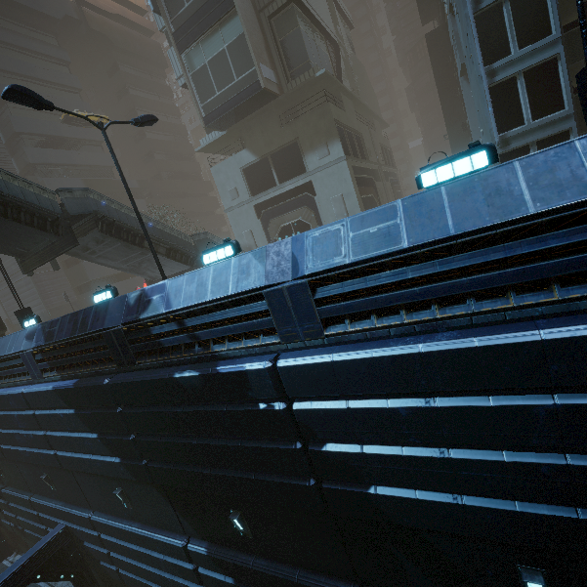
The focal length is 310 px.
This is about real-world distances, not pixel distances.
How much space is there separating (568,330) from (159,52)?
6261 cm

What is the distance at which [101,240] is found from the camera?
638 inches

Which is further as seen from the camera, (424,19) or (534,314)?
(424,19)

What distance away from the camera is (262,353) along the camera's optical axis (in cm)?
670

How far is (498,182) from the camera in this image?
14.4 feet

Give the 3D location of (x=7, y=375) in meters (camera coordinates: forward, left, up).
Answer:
(14.12, 12.79, -3.67)

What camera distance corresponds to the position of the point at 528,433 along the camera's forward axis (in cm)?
438

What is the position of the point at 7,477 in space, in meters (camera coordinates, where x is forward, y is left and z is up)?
(17.49, 15.83, -10.16)

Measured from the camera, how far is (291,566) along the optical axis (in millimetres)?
8326

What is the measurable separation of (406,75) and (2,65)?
241 ft

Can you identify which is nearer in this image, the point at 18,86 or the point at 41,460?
the point at 18,86

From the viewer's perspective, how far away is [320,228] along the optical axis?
19.5 feet

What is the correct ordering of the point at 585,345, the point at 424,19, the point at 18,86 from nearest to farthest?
1. the point at 585,345
2. the point at 18,86
3. the point at 424,19

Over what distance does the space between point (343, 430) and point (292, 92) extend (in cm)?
2420

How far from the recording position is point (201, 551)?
32.1 feet

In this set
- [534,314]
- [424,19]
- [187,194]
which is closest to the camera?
[534,314]

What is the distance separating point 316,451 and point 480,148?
20.9 feet

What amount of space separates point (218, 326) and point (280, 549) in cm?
620

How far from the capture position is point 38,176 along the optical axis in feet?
104

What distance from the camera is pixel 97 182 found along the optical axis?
35.1m

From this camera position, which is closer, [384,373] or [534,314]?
[534,314]

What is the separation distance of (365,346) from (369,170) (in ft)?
90.8

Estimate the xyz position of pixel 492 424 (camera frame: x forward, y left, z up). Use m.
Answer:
(4.57, -2.93, -1.92)
